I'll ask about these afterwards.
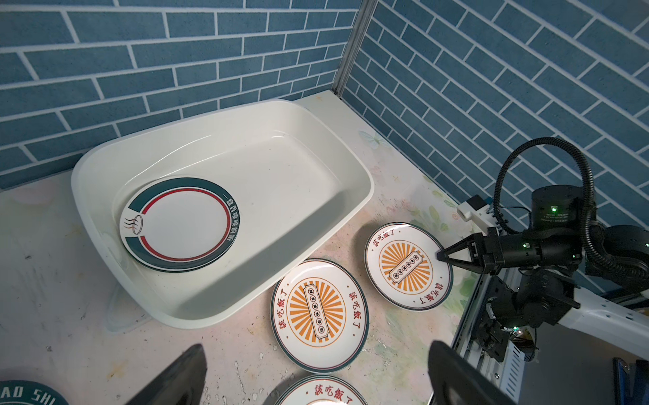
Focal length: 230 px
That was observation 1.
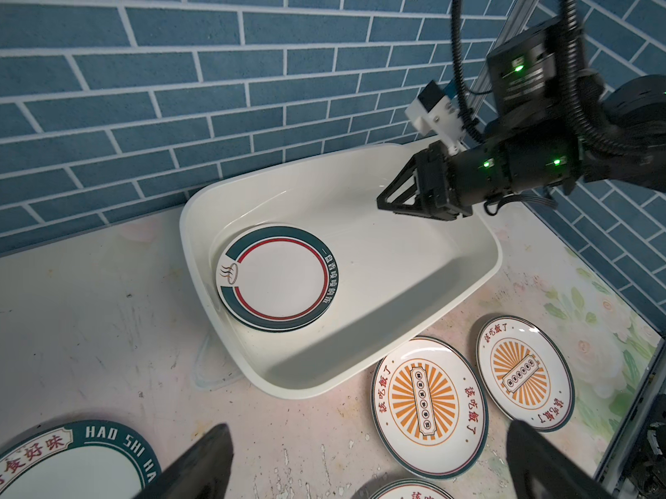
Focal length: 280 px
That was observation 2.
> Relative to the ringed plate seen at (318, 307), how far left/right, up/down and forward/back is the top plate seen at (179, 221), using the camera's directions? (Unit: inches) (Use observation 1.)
9.6 inches to the left; 5.8 inches up; 0.7 inches back
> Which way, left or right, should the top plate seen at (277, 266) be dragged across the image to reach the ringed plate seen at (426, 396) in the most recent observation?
right
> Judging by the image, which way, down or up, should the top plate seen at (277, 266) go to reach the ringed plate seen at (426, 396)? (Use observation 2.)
down
